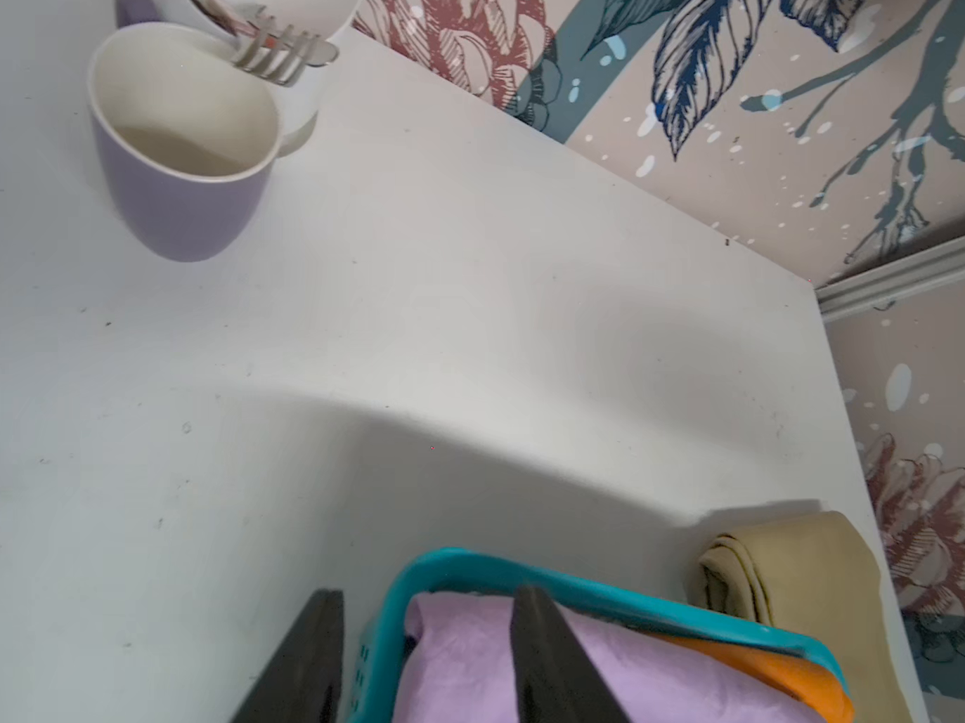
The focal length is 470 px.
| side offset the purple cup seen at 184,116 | left: 138 mm |
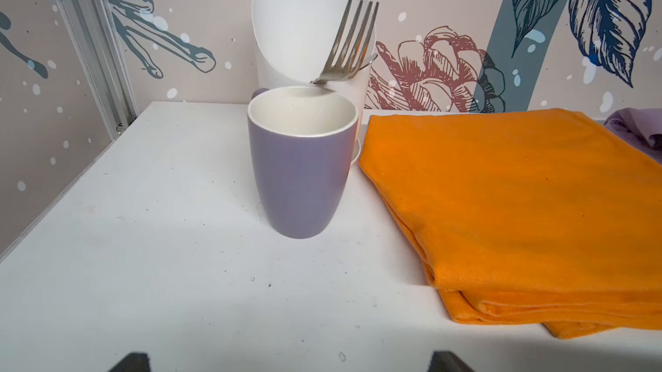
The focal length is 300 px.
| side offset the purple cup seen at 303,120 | right: 10 mm |
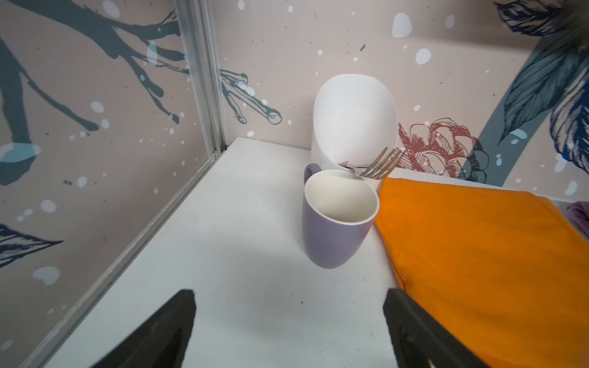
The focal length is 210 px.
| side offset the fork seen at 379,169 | right: 85 mm |
